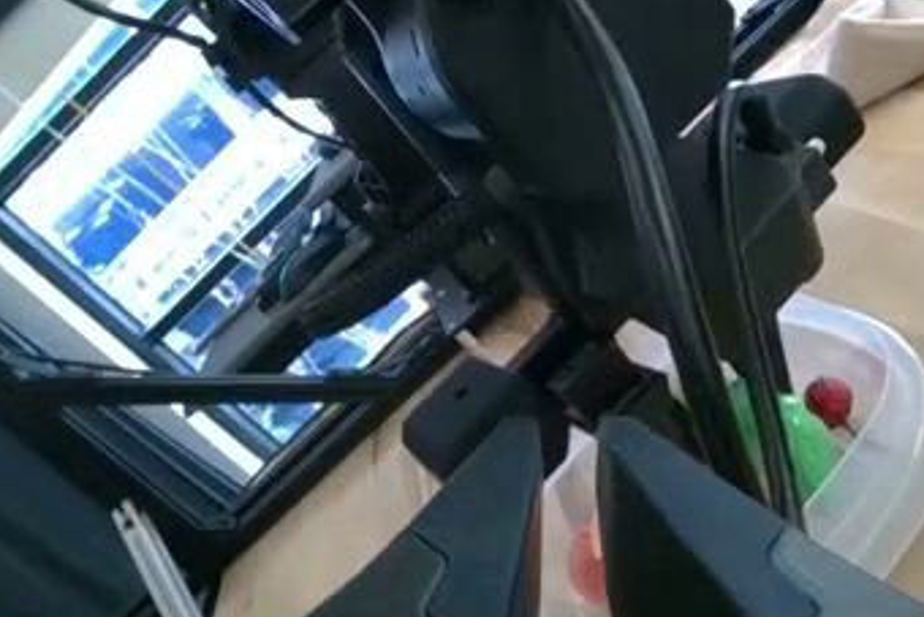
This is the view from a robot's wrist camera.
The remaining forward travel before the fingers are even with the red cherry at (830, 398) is 22.3 cm.
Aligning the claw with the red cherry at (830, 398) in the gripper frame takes 12.8 cm right and 10.4 cm down.
